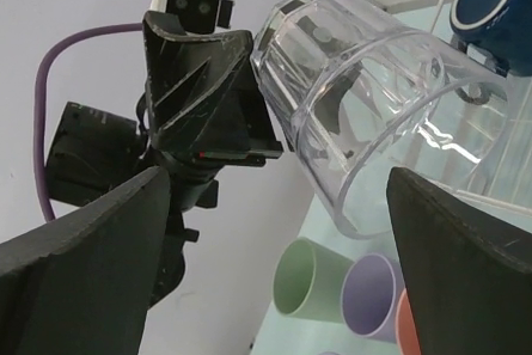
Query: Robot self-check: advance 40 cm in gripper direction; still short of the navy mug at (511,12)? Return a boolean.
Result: False
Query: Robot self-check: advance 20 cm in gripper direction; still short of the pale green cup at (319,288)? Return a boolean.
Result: False
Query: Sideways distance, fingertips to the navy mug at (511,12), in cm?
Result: For the navy mug at (511,12): 19.6 cm right.
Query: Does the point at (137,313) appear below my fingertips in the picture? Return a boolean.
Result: True.
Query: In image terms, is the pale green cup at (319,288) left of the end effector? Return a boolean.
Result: False
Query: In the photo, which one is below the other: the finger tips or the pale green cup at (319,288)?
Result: In the photo, the pale green cup at (319,288) is below the finger tips.
